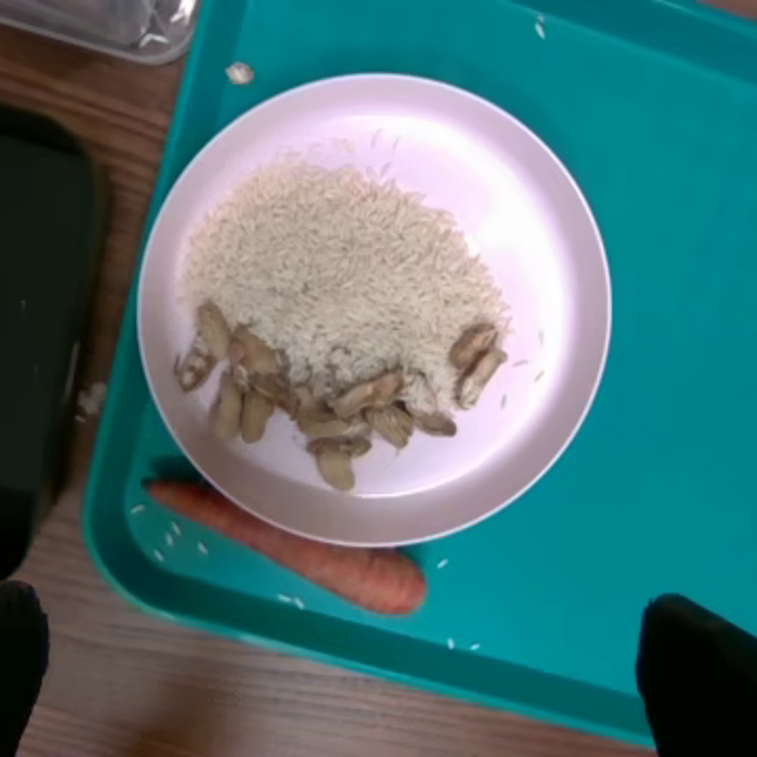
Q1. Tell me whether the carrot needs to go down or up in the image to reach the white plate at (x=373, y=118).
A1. up

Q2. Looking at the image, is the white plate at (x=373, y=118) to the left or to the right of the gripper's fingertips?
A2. right

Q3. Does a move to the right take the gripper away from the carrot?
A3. nope

